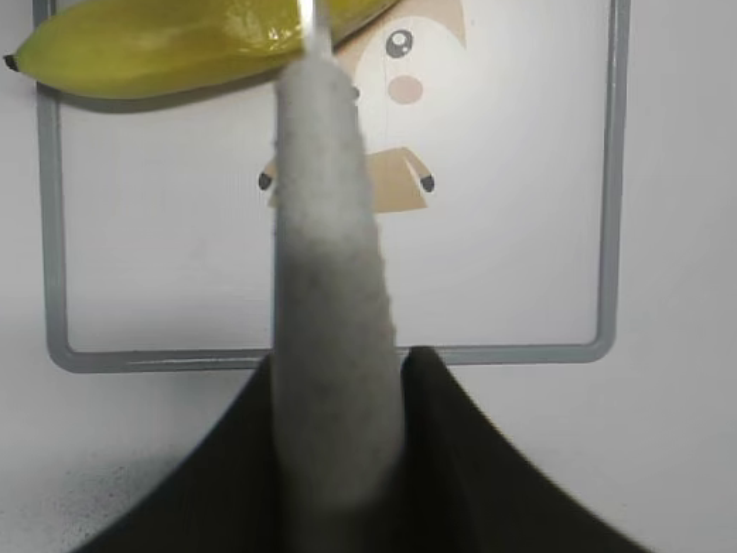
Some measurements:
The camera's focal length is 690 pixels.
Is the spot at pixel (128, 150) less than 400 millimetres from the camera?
Yes
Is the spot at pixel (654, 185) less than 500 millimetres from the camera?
Yes
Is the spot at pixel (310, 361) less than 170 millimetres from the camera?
Yes
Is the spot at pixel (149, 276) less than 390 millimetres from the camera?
Yes
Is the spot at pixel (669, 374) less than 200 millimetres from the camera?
No
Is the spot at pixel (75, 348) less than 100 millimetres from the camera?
No
